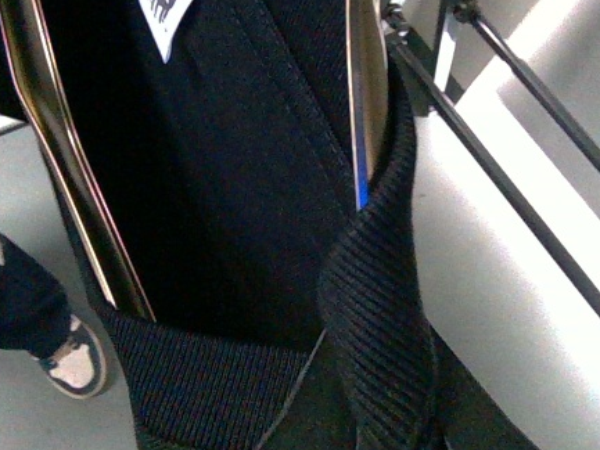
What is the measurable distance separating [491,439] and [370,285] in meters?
0.021

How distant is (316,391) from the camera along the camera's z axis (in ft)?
0.219

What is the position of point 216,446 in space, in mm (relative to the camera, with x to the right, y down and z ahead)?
(-13, 35, 90)

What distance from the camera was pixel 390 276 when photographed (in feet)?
0.222

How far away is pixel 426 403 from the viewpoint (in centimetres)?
6.6

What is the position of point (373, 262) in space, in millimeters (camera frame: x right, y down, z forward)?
(9, 4, 67)

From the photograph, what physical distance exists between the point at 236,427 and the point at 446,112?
0.797 meters

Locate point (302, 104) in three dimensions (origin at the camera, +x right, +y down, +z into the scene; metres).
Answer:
(0.000, -0.020, 0.091)

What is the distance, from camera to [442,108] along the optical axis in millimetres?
829

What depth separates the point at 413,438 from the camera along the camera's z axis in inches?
2.63

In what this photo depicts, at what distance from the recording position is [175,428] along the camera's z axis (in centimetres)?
9.3

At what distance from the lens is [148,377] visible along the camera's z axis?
0.317 ft

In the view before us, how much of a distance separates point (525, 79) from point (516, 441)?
92.2 cm

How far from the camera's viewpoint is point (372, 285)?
6.7 centimetres

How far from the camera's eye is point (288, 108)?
9.5 centimetres
